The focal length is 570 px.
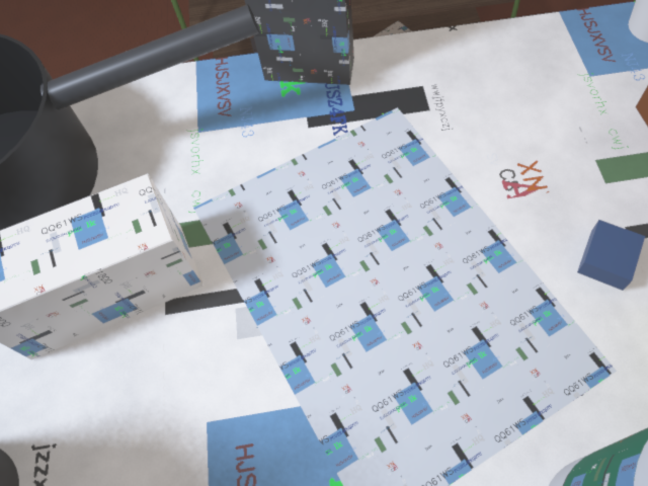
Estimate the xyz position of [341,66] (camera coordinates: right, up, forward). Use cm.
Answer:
(1.7, 16.6, 53.3)

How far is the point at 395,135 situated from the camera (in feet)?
1.707

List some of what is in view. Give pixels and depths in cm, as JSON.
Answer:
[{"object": "block", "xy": [612, 255], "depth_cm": 42.4}, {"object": "box", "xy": [76, 269], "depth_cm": 39.2}]

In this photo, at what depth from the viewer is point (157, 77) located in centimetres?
57.9

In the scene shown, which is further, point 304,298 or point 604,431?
point 304,298

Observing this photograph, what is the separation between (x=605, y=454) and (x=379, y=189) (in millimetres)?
278

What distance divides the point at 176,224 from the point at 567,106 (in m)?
0.369

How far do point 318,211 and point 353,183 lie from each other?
0.041 m

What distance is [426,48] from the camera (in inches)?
22.43

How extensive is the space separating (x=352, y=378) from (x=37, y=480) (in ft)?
0.744

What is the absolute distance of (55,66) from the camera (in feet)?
5.736

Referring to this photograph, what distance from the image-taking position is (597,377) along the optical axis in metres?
0.400

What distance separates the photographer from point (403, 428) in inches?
15.63

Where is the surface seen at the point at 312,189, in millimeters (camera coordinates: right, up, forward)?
(-10, 47, 499)

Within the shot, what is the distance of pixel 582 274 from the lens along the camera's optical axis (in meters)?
0.439

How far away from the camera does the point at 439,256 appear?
458 mm
